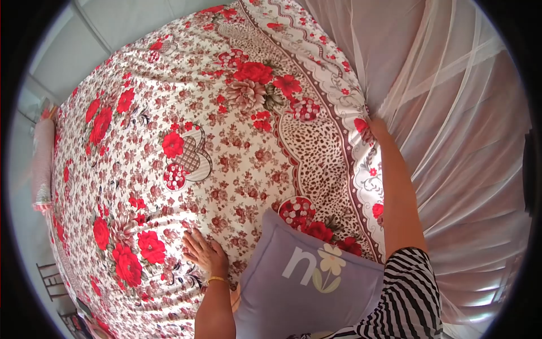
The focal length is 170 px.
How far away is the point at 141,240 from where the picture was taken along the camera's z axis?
400 millimetres

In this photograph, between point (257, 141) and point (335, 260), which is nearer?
point (335, 260)

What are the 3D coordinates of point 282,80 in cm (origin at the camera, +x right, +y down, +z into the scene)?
(3.3, -29.6, 49.9)

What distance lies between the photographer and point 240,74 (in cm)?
49.7

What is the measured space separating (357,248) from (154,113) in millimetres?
782

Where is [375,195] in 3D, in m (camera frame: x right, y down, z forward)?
(0.307, 0.068, 0.446)

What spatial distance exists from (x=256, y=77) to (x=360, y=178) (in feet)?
1.469

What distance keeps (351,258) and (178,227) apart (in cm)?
48.8

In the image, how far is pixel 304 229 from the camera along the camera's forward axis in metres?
0.441

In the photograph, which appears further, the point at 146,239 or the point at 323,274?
the point at 146,239

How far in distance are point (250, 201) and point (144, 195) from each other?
0.338 m

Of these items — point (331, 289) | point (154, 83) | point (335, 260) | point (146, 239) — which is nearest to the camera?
point (331, 289)

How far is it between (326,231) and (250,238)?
0.699 ft

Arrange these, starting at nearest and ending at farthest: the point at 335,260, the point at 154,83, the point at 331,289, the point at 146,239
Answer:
the point at 331,289 → the point at 335,260 → the point at 146,239 → the point at 154,83

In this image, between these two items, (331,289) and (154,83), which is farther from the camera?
(154,83)

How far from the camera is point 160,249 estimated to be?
408 mm

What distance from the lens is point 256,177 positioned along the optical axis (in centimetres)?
45.9

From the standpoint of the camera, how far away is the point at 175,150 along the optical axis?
45.4cm

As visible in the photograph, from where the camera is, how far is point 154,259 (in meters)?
0.399

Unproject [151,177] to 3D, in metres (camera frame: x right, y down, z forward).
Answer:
(-0.371, 0.015, 0.437)

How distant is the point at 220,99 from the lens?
486 mm

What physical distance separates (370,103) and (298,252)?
1.582 ft

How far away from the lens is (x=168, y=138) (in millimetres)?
455
